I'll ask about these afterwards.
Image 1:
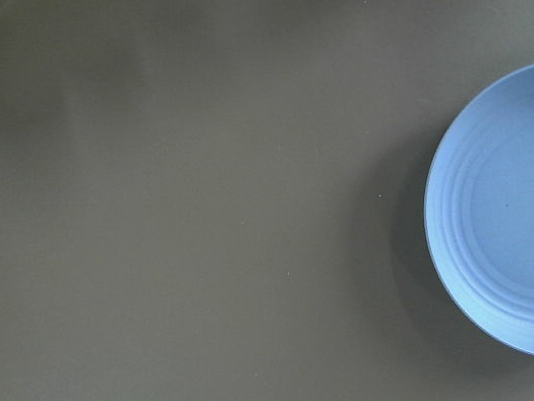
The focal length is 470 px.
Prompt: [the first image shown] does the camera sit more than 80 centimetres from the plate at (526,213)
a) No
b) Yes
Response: a

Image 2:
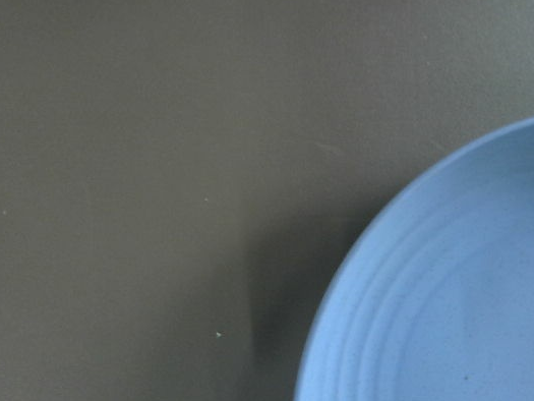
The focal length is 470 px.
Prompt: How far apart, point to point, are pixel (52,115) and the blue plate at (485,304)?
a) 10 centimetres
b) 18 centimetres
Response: b

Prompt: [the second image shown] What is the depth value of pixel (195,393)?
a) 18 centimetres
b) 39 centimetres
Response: a

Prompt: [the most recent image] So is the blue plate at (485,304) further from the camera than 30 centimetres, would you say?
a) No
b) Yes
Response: a

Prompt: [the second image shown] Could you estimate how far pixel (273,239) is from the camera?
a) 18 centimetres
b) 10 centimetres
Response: a

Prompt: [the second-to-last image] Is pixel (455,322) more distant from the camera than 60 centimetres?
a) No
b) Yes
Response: a

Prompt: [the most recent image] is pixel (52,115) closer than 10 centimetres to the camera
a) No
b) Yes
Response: a

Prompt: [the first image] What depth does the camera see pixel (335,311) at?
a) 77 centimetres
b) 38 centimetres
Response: b

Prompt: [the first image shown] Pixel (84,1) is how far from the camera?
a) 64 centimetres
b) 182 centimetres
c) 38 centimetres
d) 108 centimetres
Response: c

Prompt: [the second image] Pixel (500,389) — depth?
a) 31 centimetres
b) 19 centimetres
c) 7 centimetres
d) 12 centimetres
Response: b

